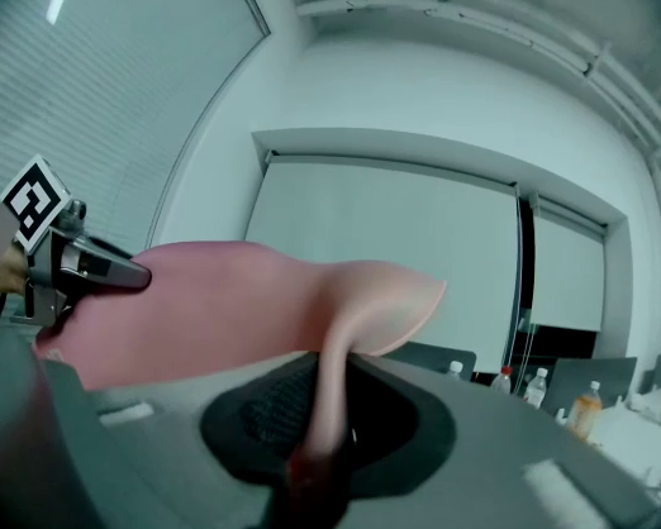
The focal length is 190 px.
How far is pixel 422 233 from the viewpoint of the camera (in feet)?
2.39

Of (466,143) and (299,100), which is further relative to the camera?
(299,100)

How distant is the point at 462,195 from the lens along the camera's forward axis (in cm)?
70.6

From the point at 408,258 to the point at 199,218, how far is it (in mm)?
855

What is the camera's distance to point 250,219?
37.54 inches

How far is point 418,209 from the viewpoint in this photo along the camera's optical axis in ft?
2.44

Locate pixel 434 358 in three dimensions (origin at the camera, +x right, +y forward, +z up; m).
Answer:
(0.303, 0.486, -0.278)

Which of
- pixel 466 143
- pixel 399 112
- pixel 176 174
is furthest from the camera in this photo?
pixel 399 112

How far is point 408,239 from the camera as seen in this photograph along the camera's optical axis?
738 mm

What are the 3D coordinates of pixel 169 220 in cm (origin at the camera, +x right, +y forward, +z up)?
(-56.7, 54.4, 14.9)

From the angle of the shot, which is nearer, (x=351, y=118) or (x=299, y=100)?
(x=351, y=118)

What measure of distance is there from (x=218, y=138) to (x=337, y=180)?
0.55m

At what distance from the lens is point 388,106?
676mm

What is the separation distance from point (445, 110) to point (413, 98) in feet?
0.52

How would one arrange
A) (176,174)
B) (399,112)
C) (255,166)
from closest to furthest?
(176,174) < (399,112) < (255,166)

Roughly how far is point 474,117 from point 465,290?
0.77 metres

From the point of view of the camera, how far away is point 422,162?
0.77 meters

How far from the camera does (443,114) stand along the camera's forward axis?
0.62m

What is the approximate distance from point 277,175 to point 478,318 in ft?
3.71

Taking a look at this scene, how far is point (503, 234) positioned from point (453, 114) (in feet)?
1.88

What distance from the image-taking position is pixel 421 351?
498 millimetres

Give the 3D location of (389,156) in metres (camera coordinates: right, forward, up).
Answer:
(0.274, 0.790, 0.503)

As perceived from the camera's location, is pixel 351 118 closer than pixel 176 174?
No
